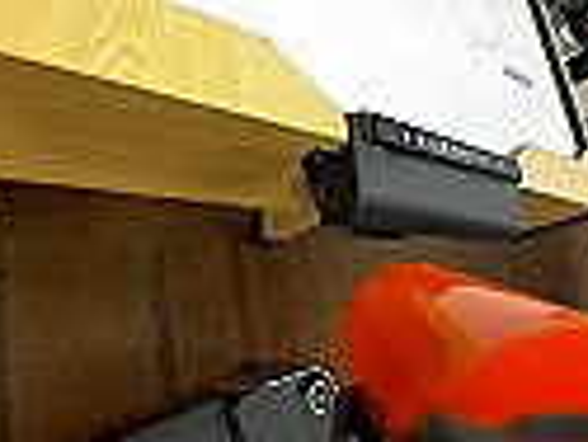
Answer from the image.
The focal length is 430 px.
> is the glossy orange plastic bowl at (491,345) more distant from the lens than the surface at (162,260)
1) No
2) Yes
1
